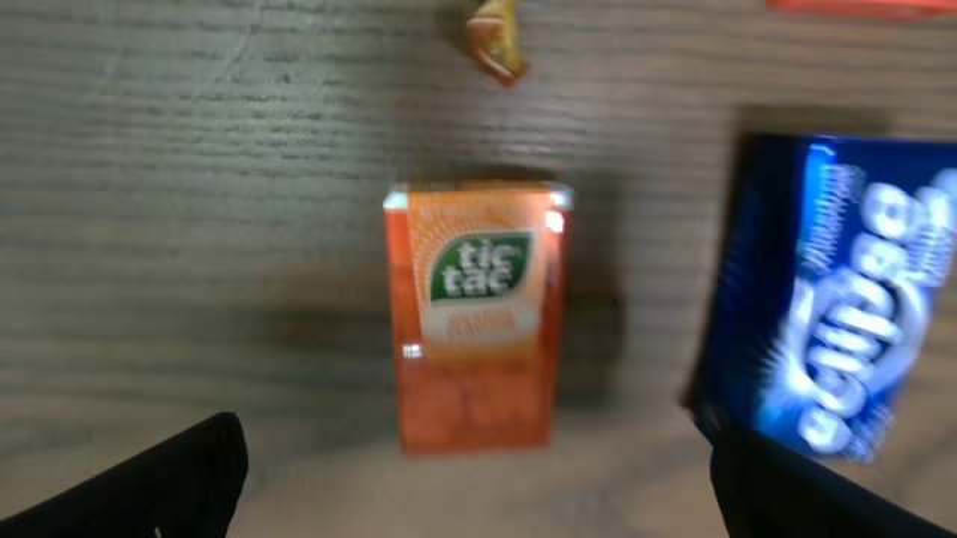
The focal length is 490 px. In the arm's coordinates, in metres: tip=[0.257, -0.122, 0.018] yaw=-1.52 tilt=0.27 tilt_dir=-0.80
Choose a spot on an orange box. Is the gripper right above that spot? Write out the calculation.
Orange box: pixel (476, 316)
Spot straight below the gripper: (460, 408)
Gap right in the picture ~ 0.004 m
Gap up in the picture ~ 0.023 m
Picture right, in the arm's axes = (cos(yaw), sin(yaw)) = (cos(-1.52), sin(-1.52)) = (0.051, -0.999)
Picture up, in the arm's axes = (-sin(yaw), cos(yaw)) = (0.999, 0.051)
Move = gap right * picture right + gap up * picture up = 0.004 * (0.051, -0.999) + 0.023 * (0.999, 0.051) = (0.023, -0.003) m
New position = tip + move = (0.257, -0.122) + (0.023, -0.003) = (0.280, -0.125) m
Distance to move = sqrt(0.023**2 + (-0.003)**2) = 0.023 m
Lined up (within 0.02 m)? 0.023 >= 0.02, so no
